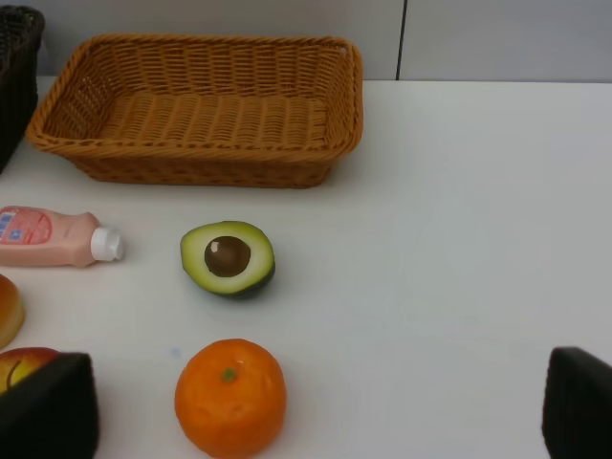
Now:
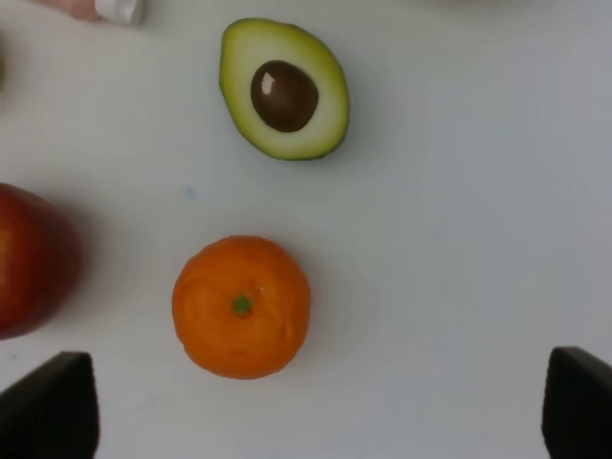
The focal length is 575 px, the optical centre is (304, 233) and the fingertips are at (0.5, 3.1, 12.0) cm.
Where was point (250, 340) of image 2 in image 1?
[241, 396]
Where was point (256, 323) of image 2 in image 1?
[243, 383]
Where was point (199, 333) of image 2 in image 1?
[200, 404]
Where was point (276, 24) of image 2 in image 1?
[214, 224]
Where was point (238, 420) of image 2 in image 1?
out of view
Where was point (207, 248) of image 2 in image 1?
[195, 356]
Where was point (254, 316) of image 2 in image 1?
[240, 378]
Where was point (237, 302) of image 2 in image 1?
[224, 373]
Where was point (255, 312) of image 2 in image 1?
[240, 376]
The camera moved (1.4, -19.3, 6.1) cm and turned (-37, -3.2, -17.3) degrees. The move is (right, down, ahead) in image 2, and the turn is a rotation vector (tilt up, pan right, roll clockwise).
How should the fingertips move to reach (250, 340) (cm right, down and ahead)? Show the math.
Match in image 1: (241, 396)
Lens distortion: small
Without the rotation = (241, 396) rotated by (37, 3.2, 17.3) degrees = (284, -7)
Disparity in y = -7 - 340 = -347 px
Pixels from centre = -7 - 233 = -240 px
Depth = (focal length · move down - pixels from centre · move ahead) / disparity = (575 · (-19.3) - (-240) · 6.1) / (-347) = (-11097.5 - (-1464)) / (-347) = -9633.5 / (-347) = 27.8 cm
Right of the camera = (x - centre x) · depth / focal length = (250 - 304) · 27.8 / 575 = -2.6 cm
Down from the camera = (y - centre y) · depth / focal length = (340 - 233) · 27.8 / 575 = 5.2 cm
From the fingertips = (right, down, depth) - fingertips = (-2.6, 5.2, 27.8) - (0.5, 3.1, 12.0) = (-3.1, 2.1, 15.8) cm
Between the fingers? no
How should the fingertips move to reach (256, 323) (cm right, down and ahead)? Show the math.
Match in image 1: (243, 383)
Lens distortion: small
Without the rotation = (243, 383) rotated by (37, 3.2, 17.3) degrees = (289, -20)
Disparity in y = -20 - 323 = -343 px
Pixels from centre = -20 - 233 = -253 px
Depth = (focal length · move down - pixels from centre · move ahead) / disparity = (575 · (-19.3) - (-253) · 6.1) / (-343) = (-11097.5 - (-1543.3)) / (-343) = -9554.2 / (-343) = 27.9 cm
Right of the camera = (x - centre x) · depth / focal length = (256 - 304) · 27.9 / 575 = -2.3 cm
Down from the camera = (y - centre y) · depth / focal length = (323 - 233) · 27.9 / 575 = 4.4 cm
From the fingertips = (right, down, depth) - fingertips = (-2.3, 4.4, 27.9) - (0.5, 3.1, 12.0) = (-2.8, 1.3, 15.9) cm
Between the fingers? no
